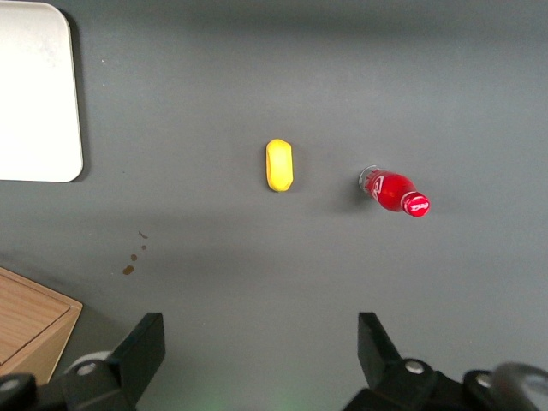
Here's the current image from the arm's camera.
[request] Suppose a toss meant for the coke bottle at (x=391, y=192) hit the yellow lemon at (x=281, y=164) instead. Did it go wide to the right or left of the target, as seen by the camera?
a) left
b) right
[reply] a
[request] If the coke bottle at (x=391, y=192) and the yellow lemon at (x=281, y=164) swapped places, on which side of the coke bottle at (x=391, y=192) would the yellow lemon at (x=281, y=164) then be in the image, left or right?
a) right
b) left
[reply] a
